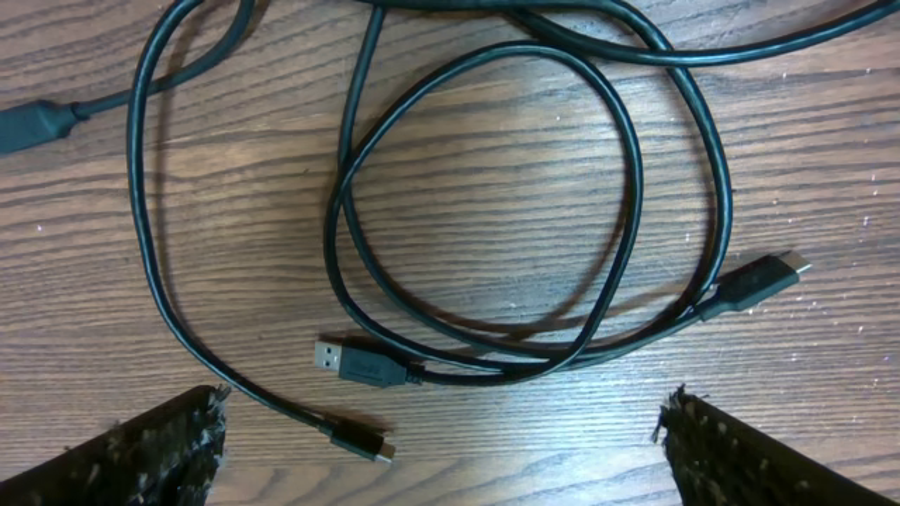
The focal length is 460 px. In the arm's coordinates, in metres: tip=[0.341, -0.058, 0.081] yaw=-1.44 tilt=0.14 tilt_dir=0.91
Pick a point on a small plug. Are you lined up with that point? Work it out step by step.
Small plug: pixel (363, 446)
Spot straight below the gripper: (473, 262)
Gap right in the picture: about -0.048 m
Gap up in the picture: about -0.091 m
Picture right, in the arm's axes = (cos(yaw), sin(yaw)) = (cos(-1.44), sin(-1.44)) = (0.130, -0.991)
Picture up, in the arm's axes = (-sin(yaw), cos(yaw)) = (0.991, 0.130)
Move = gap right * picture right + gap up * picture up = -0.048 * (0.130, -0.991) + (-0.091) * (0.991, 0.130) = (-0.096, 0.036) m
Target = tip + move = (0.341, -0.058) + (-0.096, 0.036) = (0.245, -0.022) m
Distance to move = sqrt((-0.096)^2 + 0.036^2) = 0.103 m
Lined up (within 0.02 m)? 0.103 >= 0.02, so no
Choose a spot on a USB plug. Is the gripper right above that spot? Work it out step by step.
USB plug: pixel (345, 364)
Spot straight below the gripper: (473, 262)
Gap right in the picture: about -0.054 m
Gap up in the picture: about -0.047 m
Picture right, in the arm's axes = (cos(yaw), sin(yaw)) = (cos(-1.44), sin(-1.44)) = (0.130, -0.991)
Picture up, in the arm's axes = (-sin(yaw), cos(yaw)) = (0.991, 0.130)
Move = gap right * picture right + gap up * picture up = -0.054 * (0.130, -0.991) + (-0.047) * (0.991, 0.130) = (-0.054, 0.047) m
Target = tip + move = (0.341, -0.058) + (-0.054, 0.047) = (0.287, -0.011) m
Distance to move = sqrt((-0.054)^2 + 0.047^2) = 0.072 m
Lined up (within 0.02 m)? 0.072 >= 0.02, so no
